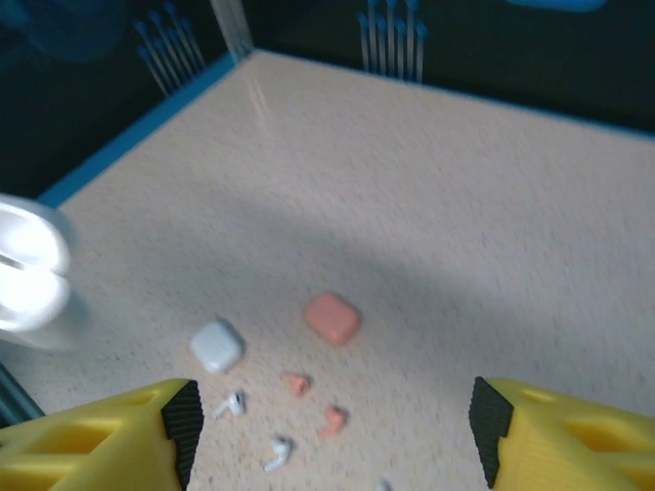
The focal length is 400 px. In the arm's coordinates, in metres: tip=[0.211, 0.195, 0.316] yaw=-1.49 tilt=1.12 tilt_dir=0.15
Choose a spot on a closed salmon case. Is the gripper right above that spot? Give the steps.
Closed salmon case: at (332, 317)
Where the gripper would land: below the image
Offset right in the image ≈ -0.044 m
Offset up in the image ≈ 0.176 m
Image right, in the arm's axes = (cos(yaw), sin(yaw)) = (cos(-1.49), sin(-1.49)) = (0.081, -0.997)
Image up, in the arm's axes = (-sin(yaw), cos(yaw)) = (0.997, 0.081)
Move = offset right × image right + offset up × image up = -0.044 × (0.081, -0.997) + 0.176 × (0.997, 0.081) = (0.172, 0.058) m
Target = tip + move = (0.211, 0.195) + (0.172, 0.058) = (0.383, 0.253) m
Distance to move = √(0.172² + 0.058²) = 0.182 m
Lined up (within 0.02 m)? 0.182 ≥ 0.02, so no
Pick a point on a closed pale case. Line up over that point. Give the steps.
Closed pale case: at (216, 346)
Where the gripper would land: below the image
Offset right in the image ≈ -0.170 m
Offset up in the image ≈ 0.153 m
Image right, in the arm's axes = (cos(yaw), sin(yaw)) = (cos(-1.49), sin(-1.49)) = (0.081, -0.997)
Image up, in the arm's axes = (-sin(yaw), cos(yaw)) = (0.997, 0.081)
Move = offset right × image right + offset up × image up = -0.170 × (0.081, -0.997) + 0.153 × (0.997, 0.081) = (0.139, 0.182) m
Target = tip + move = (0.211, 0.195) + (0.139, 0.182) = (0.350, 0.377) m
Distance to move = √(0.139² + 0.182²) = 0.229 m
Lined up before moving (within 0.02 m)? 0.229 ≥ 0.02, so no
